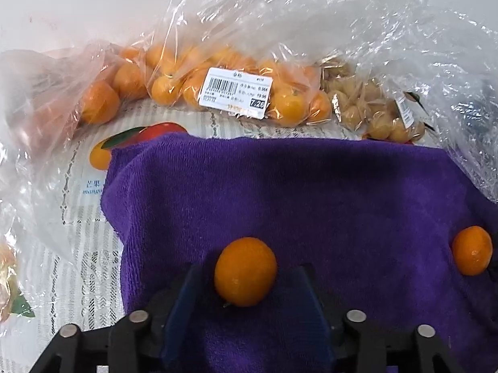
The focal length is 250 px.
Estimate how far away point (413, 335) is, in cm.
6.0
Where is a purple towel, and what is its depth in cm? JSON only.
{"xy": [375, 214], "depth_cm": 17.1}
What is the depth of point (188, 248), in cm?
13.8
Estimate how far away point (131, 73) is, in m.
0.192
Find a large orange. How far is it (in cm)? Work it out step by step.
Location: (245, 267)
Edges: (233, 304), (258, 239)
Span in pixels = sqrt((258 - 233)^2 + (304 - 239)^2) = 70 px
Real span: about 3.5 cm
Depth = focal length * real span / span in pixels = 250 * 3.5 / 70 = 12.5 cm
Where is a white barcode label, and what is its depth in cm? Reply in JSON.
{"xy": [231, 91], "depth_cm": 19.1}
